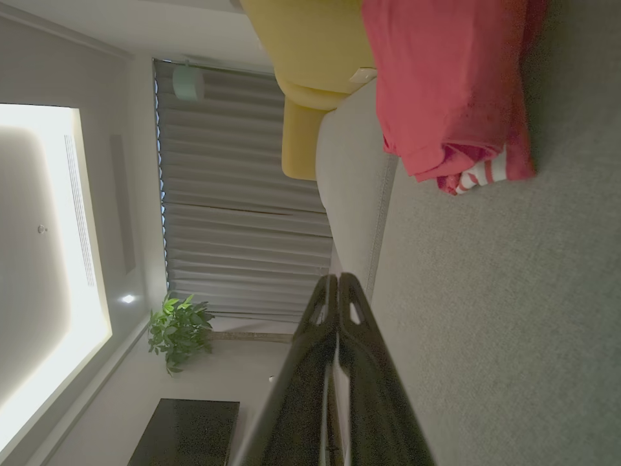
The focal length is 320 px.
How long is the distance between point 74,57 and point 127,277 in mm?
2164

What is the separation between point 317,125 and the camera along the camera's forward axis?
110.03 inches

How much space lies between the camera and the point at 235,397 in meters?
3.04

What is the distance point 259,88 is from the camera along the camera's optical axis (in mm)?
3613

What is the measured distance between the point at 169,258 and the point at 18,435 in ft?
7.47

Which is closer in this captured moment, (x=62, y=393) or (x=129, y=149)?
(x=62, y=393)

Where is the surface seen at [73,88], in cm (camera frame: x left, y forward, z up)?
(191.2, 274.0, 116.5)

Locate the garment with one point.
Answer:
(444, 91)

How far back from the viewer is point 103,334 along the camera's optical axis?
125.67 inches

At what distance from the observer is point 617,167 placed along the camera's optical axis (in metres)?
0.12

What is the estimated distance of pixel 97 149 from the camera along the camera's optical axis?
3.12 meters

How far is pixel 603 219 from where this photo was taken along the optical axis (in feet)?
0.39

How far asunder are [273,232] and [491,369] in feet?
12.96

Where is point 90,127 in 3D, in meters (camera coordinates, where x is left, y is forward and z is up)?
(1.940, 2.985, 0.923)

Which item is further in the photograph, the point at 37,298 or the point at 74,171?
the point at 74,171

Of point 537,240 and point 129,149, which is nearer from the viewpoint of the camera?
point 537,240

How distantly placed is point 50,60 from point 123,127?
3.468 ft

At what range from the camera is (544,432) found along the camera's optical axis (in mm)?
131
